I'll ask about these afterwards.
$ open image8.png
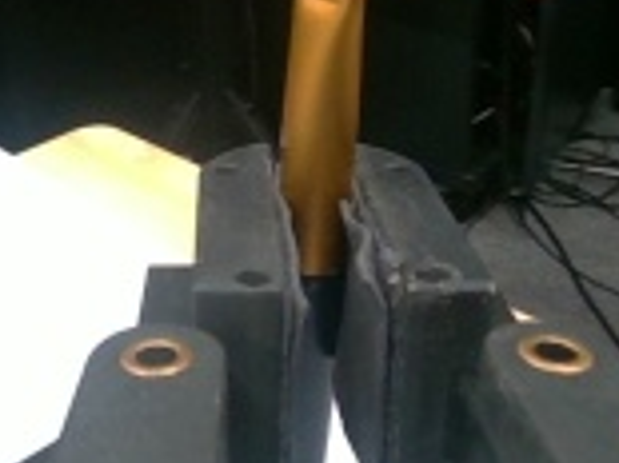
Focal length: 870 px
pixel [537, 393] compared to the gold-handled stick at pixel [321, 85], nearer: Pixel [537, 393].
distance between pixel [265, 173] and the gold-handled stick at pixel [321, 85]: 12 mm.
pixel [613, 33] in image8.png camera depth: 1950 mm.
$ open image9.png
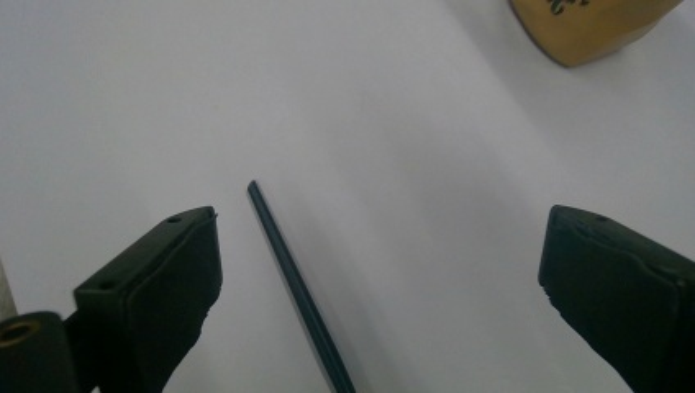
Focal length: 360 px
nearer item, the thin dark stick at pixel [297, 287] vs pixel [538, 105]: The thin dark stick at pixel [297, 287].
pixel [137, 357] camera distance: 60 mm.
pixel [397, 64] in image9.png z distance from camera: 204 mm.
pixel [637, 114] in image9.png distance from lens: 205 mm.
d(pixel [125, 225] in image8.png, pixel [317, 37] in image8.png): 446 mm.
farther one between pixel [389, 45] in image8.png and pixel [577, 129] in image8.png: Pixel [577, 129] in image8.png.
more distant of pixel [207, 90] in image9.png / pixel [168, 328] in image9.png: Pixel [207, 90] in image9.png.
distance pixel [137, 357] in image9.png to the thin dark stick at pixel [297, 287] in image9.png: 109 mm.
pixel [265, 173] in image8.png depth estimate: 99 mm.
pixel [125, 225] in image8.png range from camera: 523 mm.
